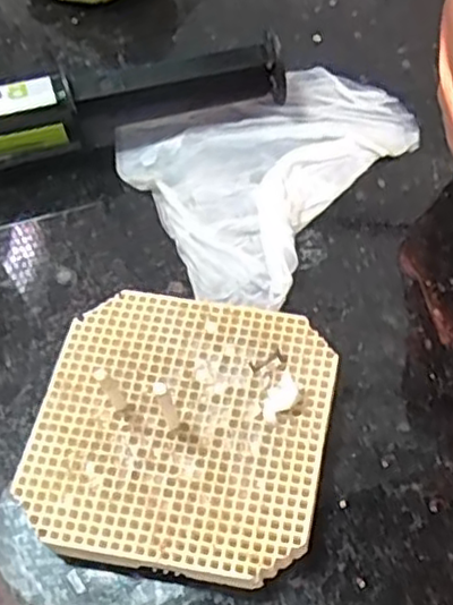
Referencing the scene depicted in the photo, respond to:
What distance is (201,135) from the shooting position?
0.756 ft

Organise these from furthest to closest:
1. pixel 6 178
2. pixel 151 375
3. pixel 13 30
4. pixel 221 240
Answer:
pixel 13 30 → pixel 6 178 → pixel 221 240 → pixel 151 375

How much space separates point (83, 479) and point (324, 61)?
15.5 cm

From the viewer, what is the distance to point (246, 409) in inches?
6.64

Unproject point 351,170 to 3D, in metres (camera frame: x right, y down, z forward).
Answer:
(0.037, -0.038, 0.219)

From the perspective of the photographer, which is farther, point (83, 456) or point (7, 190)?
point (7, 190)

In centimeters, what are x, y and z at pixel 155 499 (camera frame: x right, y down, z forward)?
(-1.5, 4.3, 15.9)

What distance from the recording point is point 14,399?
0.613ft

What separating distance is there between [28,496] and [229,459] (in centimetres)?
4.4

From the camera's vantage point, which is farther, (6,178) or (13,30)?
(13,30)

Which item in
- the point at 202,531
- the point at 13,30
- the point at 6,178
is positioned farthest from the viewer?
the point at 13,30

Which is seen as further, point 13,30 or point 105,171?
point 13,30

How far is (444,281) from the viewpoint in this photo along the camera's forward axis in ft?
0.64

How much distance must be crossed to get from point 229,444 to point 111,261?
0.07m

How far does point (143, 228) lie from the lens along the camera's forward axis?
8.42 inches

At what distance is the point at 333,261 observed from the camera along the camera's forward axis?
0.665ft

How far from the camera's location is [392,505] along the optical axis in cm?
16.2

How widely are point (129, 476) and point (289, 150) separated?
0.11m

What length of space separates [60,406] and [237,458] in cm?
4.3

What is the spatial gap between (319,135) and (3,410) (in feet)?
0.40

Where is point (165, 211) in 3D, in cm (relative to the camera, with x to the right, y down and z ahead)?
(-1.6, -2.5, 21.6)

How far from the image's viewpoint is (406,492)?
0.16 metres

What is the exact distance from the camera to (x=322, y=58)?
0.807ft
